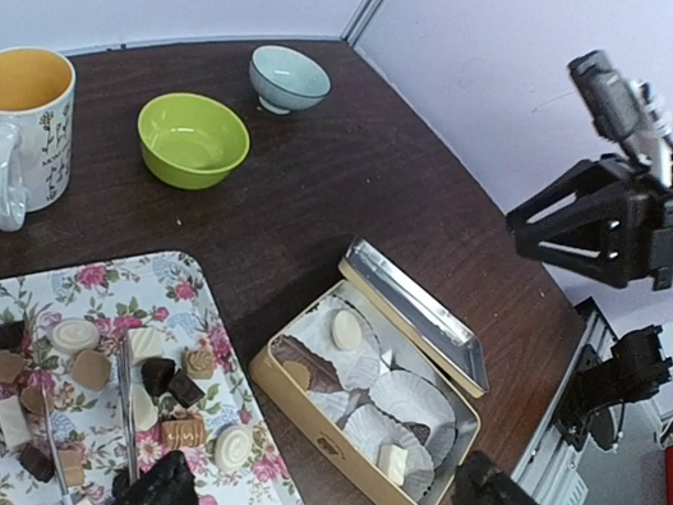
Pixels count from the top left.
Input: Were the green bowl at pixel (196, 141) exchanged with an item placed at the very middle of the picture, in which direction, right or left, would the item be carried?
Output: left
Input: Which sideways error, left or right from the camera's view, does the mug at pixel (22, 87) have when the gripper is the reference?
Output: left
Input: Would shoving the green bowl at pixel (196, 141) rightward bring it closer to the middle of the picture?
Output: yes
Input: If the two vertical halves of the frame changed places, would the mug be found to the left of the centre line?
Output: no
